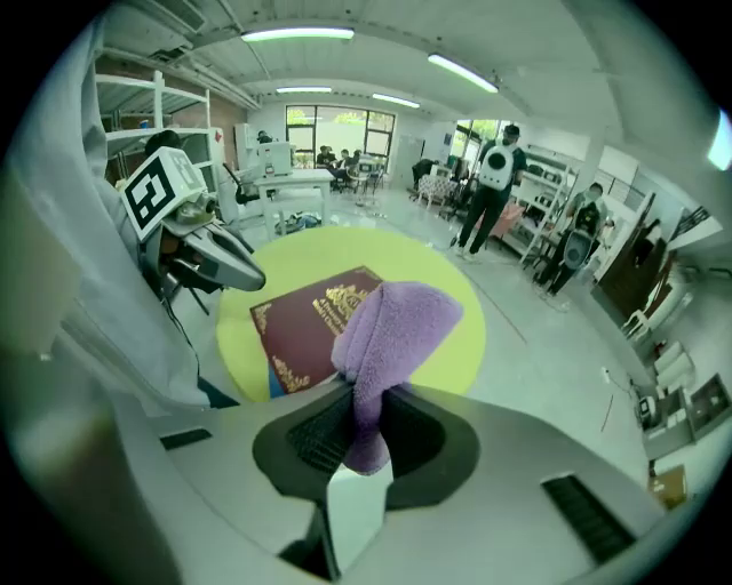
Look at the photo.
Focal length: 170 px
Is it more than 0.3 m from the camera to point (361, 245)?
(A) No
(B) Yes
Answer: B
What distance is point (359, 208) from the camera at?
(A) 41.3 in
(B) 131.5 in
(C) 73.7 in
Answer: B
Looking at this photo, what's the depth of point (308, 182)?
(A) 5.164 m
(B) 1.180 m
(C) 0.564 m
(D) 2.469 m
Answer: B
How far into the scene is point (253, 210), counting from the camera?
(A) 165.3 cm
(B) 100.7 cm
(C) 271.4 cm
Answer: C
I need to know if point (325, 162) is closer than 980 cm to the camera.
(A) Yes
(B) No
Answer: A
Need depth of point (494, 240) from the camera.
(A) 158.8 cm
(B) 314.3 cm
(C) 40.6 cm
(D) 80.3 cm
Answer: B
